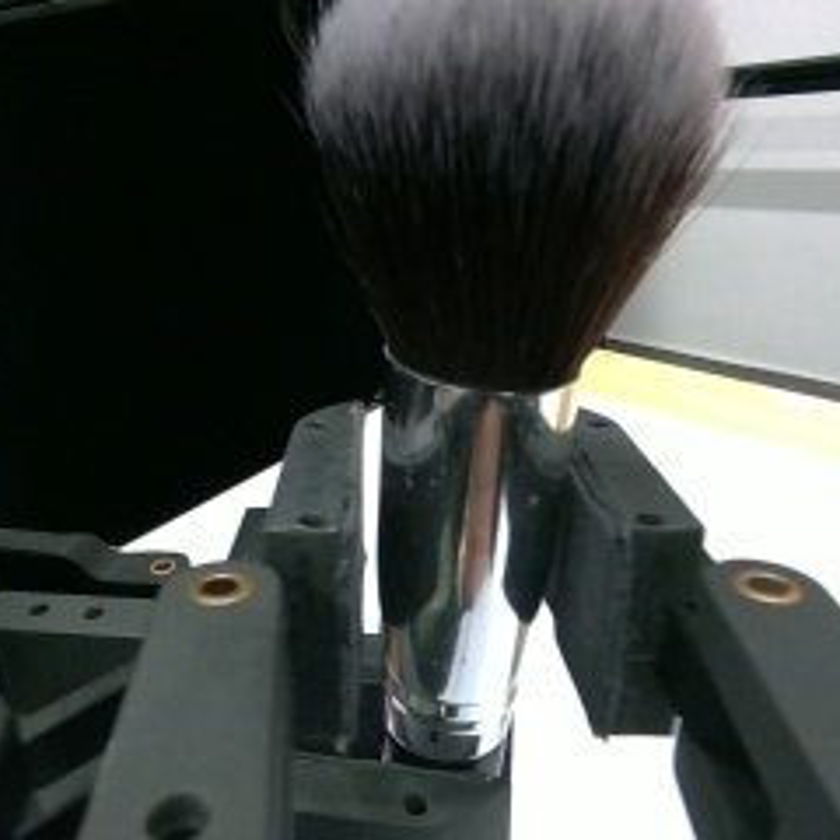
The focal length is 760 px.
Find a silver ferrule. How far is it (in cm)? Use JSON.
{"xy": [477, 446], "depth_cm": 8.1}
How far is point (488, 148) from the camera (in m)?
0.066
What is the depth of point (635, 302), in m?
1.723
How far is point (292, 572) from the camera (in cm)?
7.7
